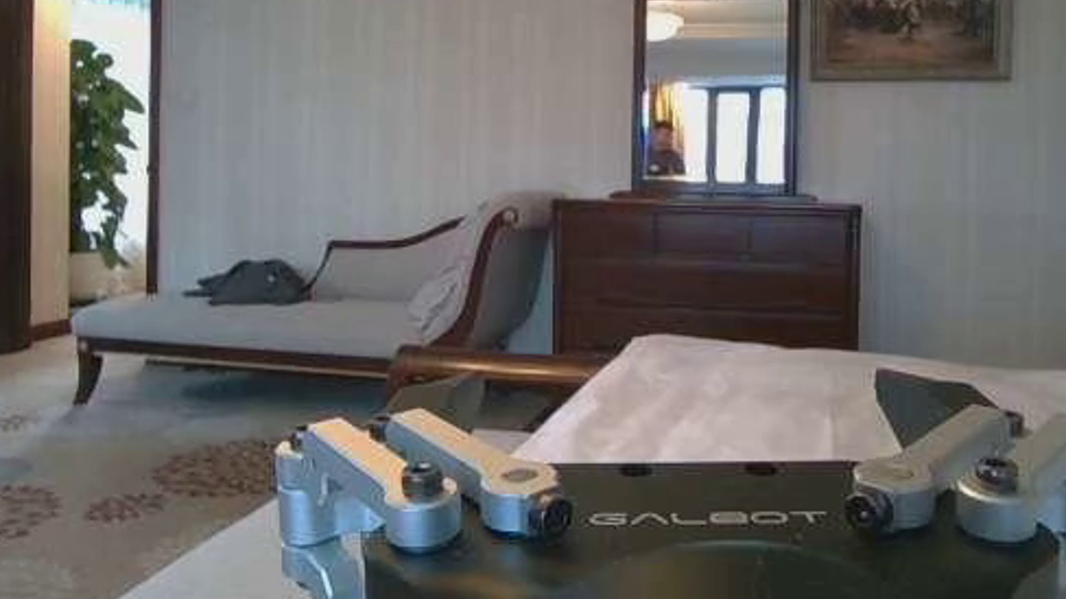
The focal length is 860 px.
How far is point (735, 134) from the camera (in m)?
3.45
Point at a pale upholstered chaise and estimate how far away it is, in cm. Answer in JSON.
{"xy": [448, 287], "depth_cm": 306.5}
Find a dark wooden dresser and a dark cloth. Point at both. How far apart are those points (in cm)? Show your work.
Dark wooden dresser: pixel (765, 272), depth ≈ 303.3 cm
Dark cloth: pixel (254, 278), depth ≈ 352.6 cm
Difference across the image ≈ 202.0 cm
Depth difference = 352.6 - 303.3 = 49.3 cm
Total distance = √(difference across the image² + depth difference²) = √(202.0² + 49.3²) = 207.9 cm
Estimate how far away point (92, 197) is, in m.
4.70
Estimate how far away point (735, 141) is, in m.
3.46
